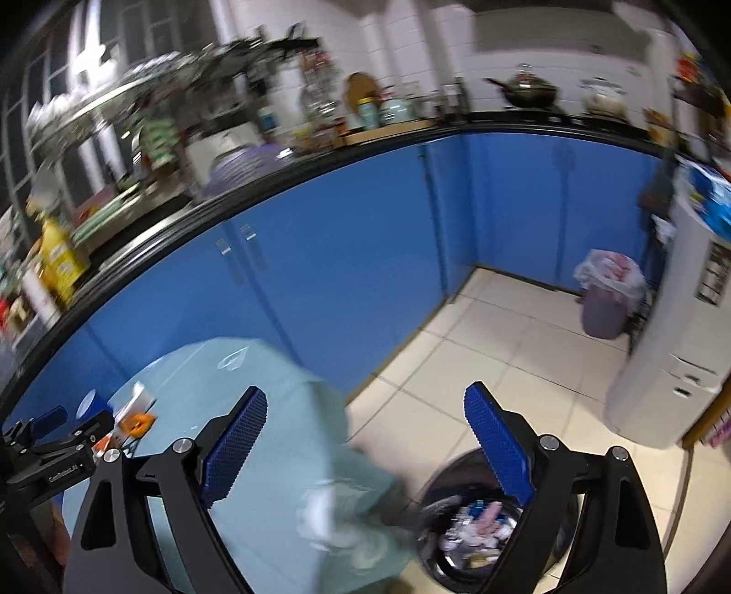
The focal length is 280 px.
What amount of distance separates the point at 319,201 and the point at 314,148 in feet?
0.989

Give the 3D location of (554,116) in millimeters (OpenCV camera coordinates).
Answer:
(836, -861, 799)

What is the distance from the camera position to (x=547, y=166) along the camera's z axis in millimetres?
853

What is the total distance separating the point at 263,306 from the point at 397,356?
25.27 inches

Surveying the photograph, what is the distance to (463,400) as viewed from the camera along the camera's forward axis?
0.886m

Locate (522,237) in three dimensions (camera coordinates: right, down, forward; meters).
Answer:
(0.747, -0.347, 1.149)

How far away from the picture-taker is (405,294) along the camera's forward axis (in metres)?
1.044

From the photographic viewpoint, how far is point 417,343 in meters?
1.153

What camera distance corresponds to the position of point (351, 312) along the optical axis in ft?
2.834

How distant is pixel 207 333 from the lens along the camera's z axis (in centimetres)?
55.0

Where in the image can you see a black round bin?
(479, 526)

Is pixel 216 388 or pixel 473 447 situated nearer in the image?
pixel 216 388

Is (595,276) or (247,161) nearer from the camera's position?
(247,161)

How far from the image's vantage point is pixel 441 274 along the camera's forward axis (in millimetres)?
1194

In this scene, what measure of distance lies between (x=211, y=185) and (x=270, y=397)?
0.639 metres

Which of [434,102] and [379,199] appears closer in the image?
[379,199]

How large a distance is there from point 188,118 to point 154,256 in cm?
72.5

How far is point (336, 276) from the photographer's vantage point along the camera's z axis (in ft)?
2.551
